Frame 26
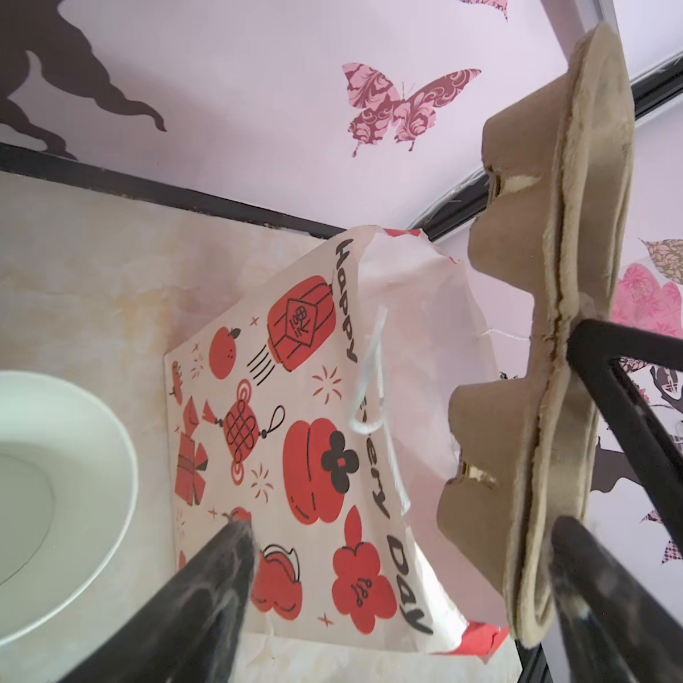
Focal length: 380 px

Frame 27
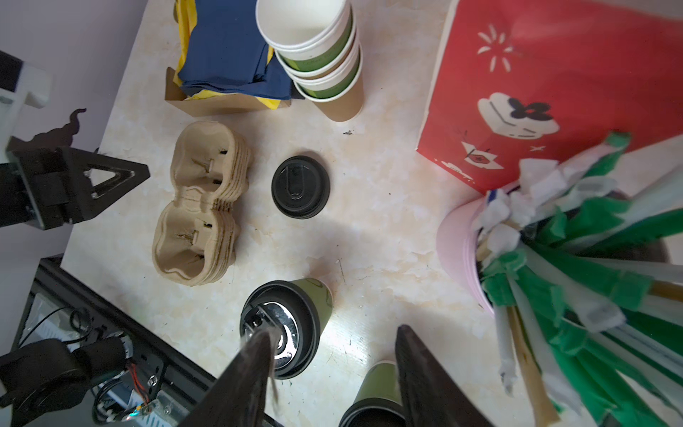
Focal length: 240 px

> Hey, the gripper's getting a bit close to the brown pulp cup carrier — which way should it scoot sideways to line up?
left
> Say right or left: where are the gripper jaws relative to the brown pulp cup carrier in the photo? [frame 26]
left
